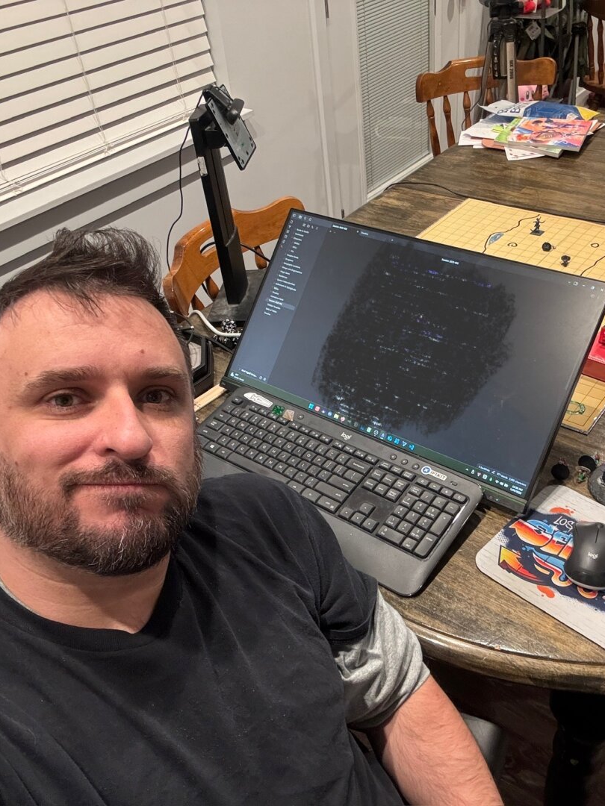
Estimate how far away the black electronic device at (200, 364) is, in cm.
128.8
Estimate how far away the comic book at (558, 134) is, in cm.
205.9
